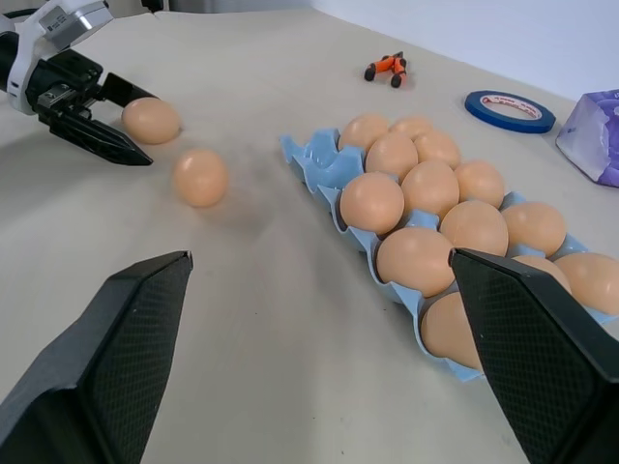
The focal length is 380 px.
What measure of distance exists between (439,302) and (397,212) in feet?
0.207

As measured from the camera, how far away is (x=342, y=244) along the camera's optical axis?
0.273 metres

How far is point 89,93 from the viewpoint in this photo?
1.079 ft

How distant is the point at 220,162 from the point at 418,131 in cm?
17.1

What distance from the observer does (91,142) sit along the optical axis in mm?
304

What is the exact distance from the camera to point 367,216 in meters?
0.233

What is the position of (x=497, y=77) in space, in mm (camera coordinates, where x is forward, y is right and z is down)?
(636, 324, -256)

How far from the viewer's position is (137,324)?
6.9cm

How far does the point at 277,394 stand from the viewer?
0.597 ft

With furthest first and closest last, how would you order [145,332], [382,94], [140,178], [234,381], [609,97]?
[382,94] > [609,97] > [140,178] > [234,381] > [145,332]

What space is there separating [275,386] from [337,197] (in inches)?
4.99

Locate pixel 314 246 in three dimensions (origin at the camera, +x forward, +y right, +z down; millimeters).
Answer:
(268, 7, 12)

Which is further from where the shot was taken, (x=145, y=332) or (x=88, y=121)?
(x=88, y=121)

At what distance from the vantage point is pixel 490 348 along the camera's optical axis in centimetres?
8.3

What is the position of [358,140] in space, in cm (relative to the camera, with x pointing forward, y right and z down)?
(31.6, 4.4, -7.4)

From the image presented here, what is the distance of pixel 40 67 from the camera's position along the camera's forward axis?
290mm

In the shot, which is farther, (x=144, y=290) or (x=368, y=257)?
(x=368, y=257)

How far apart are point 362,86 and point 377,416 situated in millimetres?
454

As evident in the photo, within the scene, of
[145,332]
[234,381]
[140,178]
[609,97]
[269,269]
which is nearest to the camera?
[145,332]

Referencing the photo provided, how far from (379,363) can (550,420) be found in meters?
0.143

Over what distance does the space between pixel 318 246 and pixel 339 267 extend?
0.075 feet

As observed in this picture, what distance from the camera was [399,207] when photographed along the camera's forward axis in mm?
238
